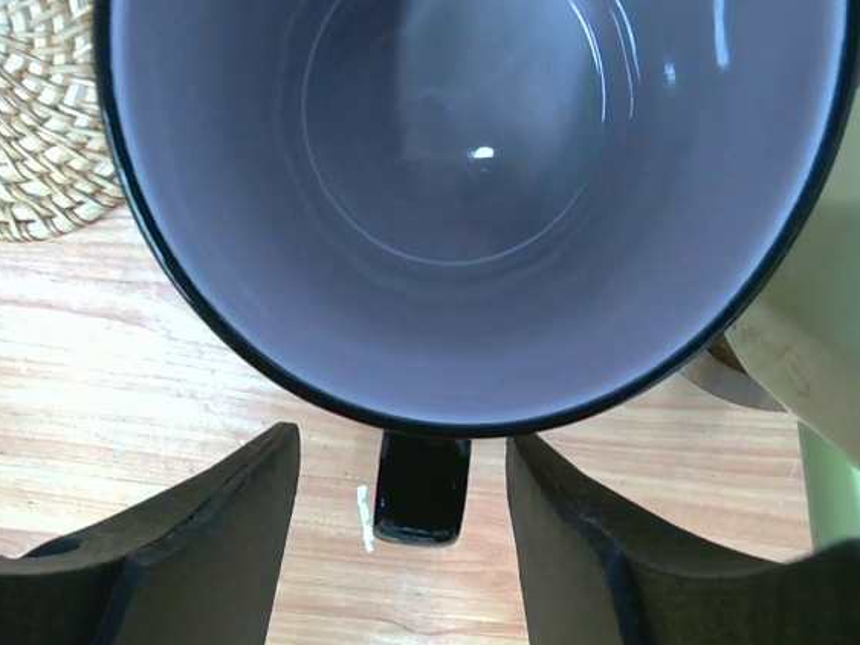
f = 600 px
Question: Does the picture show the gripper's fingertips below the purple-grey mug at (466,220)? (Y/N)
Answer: Y

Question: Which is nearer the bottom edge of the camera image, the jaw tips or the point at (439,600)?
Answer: the point at (439,600)

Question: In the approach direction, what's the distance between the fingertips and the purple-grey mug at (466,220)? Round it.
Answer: 0.05 metres

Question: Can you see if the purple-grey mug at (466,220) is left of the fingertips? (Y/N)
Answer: N

